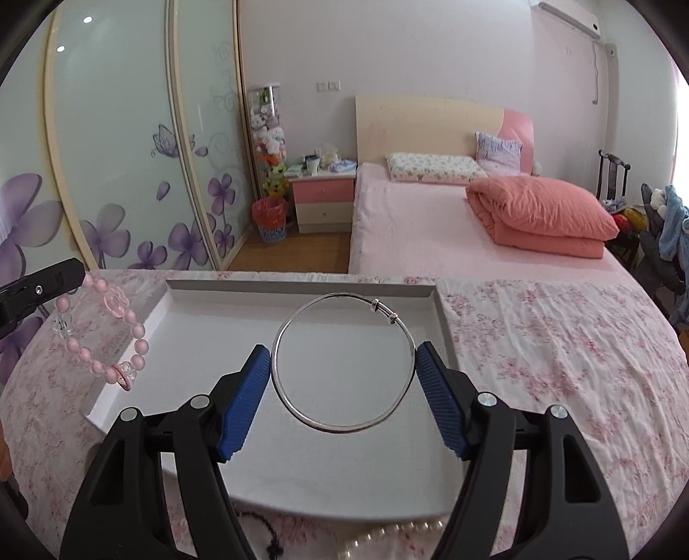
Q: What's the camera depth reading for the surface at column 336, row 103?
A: 168.0cm
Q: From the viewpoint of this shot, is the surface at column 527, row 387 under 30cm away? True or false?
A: true
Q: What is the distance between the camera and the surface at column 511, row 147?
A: 155.4cm
